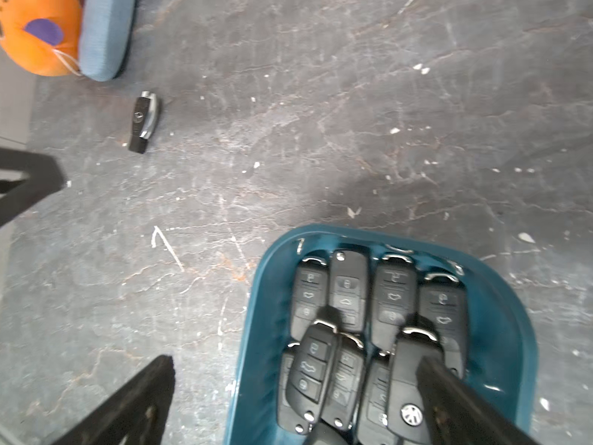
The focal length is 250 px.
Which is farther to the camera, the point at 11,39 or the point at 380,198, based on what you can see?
the point at 11,39

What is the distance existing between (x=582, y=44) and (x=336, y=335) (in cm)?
26.0

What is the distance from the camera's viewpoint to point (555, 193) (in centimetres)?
17.4

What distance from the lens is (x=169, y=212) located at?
30.7 cm

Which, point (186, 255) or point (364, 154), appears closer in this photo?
point (364, 154)

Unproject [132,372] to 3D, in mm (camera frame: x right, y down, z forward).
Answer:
(-202, 172, 312)

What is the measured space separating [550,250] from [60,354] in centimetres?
57.8

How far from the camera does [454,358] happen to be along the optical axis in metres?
0.173

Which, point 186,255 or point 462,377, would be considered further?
point 186,255

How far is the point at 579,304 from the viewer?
0.166m

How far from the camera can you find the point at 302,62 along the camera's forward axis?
0.253 metres

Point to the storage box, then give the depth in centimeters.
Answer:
(505, 309), 13.2 centimeters

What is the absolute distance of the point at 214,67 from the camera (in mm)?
295

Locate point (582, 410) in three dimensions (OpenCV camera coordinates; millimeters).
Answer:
(187, 114, 162)

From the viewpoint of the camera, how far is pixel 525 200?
7.09 inches

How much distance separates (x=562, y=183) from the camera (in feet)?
0.568

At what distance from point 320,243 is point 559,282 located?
0.552 ft

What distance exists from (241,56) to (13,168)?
9.02 inches
